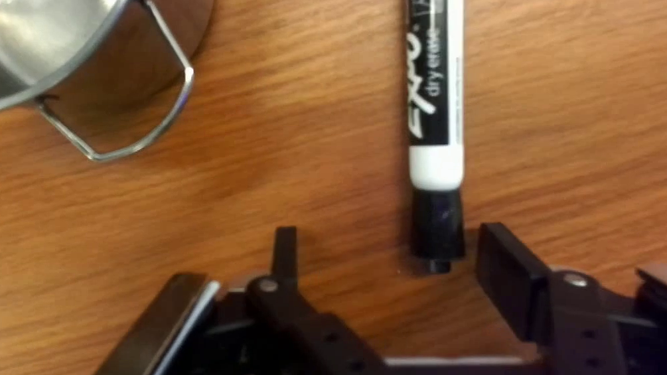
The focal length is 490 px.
Please report the distance between the lens and the point at (306,344). Round it. Reply in plain English. -> 9 cm or so.
Which of the two, the point at (232,331) or the point at (652,241), is further from the camera? Reply in plain English. -> The point at (652,241).
What is the depth value of the point at (636,259)? Round it. Reply in plain English. -> That's 18 cm.
How far back from the lens is the point at (332,140)? Round it. Reply in plain English. -> 18 cm, roughly.
What distance is the point at (407,327) from the camera at? Round it. Reply in plain English. -> About 19 cm from the camera.
Depth reading at the point at (417,111)? Round it. Reply in plain English. -> That's 17 cm.
How far apart are the point at (636,259) and the point at (407,327) in real space, point to point? Round it. Reply in plain English. -> They're about 9 cm apart.
